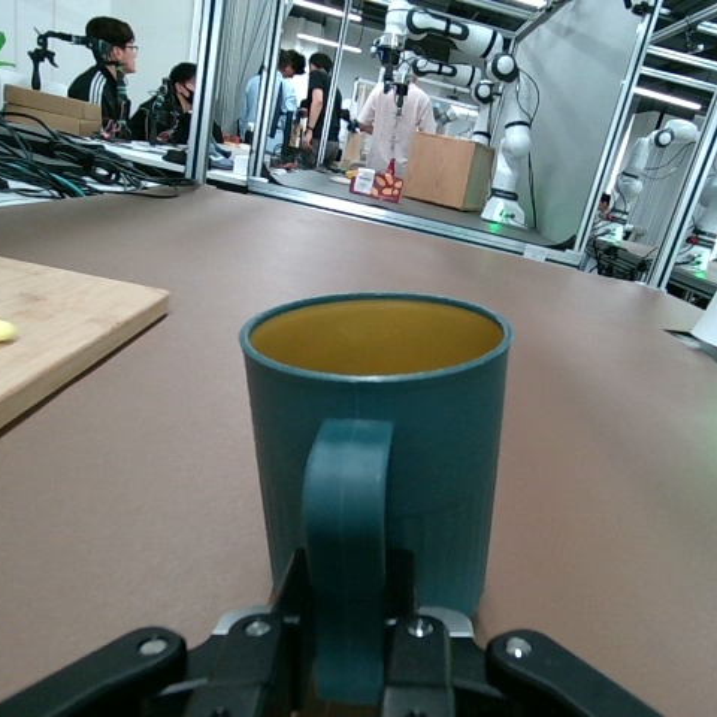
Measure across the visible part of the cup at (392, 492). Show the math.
Physical size ≈ 6.7 cm
Edge pixels: (265, 510), (494, 479)
Size in pixels = √((494 − 265)² + (510 − 479)²) = 231 px
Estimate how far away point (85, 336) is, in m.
0.330
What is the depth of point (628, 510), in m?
0.312
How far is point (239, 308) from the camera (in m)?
0.508
